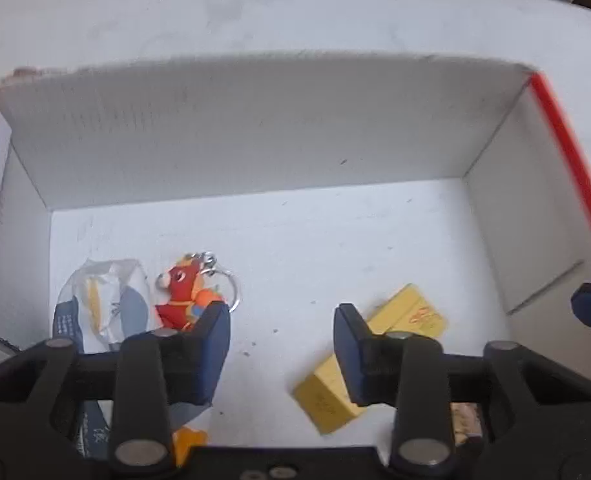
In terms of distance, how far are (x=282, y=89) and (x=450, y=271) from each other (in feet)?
0.50

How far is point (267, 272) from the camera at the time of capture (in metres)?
0.27

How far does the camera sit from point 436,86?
228mm

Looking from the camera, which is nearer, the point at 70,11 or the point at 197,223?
the point at 197,223

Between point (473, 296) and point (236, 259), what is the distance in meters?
0.14

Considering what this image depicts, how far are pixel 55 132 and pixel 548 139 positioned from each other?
24.7 cm

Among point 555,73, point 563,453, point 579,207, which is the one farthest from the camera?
point 555,73

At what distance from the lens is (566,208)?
8.35 inches

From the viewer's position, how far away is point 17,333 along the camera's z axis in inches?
7.54

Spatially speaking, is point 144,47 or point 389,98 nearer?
point 389,98

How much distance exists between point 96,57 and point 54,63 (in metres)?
0.04

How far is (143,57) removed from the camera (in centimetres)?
33.0

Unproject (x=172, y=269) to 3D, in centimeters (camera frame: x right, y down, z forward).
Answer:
(-6.5, 1.6, 25.1)

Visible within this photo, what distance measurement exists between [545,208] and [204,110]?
0.18 m

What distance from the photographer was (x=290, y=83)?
0.704 ft

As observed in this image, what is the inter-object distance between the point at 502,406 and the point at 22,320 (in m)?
0.21

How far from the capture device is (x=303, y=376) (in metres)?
0.25

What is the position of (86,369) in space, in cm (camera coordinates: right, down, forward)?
(-4.3, 2.7, 9.0)

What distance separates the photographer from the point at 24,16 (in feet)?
1.11

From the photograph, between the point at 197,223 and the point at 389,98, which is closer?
the point at 389,98

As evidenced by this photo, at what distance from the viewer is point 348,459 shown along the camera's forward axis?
6.1 cm

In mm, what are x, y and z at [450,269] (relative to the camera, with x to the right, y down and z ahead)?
(95, 19, 285)

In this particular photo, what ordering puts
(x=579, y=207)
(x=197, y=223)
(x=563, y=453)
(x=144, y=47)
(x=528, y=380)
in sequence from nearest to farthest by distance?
(x=563, y=453), (x=528, y=380), (x=579, y=207), (x=197, y=223), (x=144, y=47)
